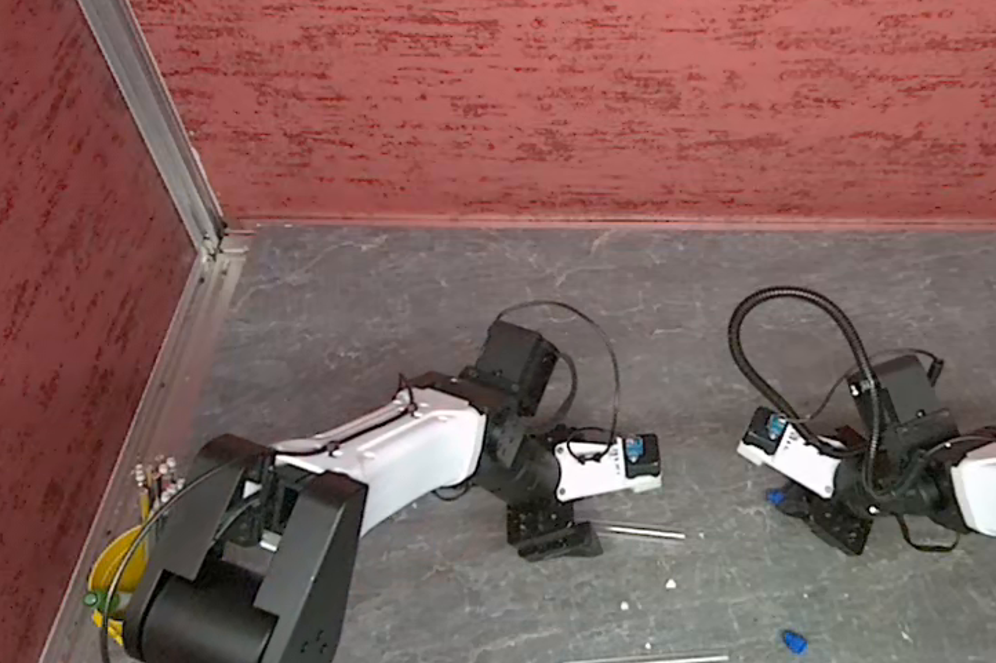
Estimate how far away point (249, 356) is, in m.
1.112
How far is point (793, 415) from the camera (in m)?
0.851
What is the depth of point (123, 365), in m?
1.087
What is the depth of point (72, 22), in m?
0.988
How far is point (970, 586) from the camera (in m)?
0.943
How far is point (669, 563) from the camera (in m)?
0.956
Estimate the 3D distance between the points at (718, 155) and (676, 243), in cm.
12.3
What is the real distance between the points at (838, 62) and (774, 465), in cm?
45.7
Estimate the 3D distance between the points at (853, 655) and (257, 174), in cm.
87.1
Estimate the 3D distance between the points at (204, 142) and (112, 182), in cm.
14.5
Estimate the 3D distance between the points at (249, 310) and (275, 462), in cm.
66.6
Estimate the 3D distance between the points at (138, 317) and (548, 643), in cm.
60.1
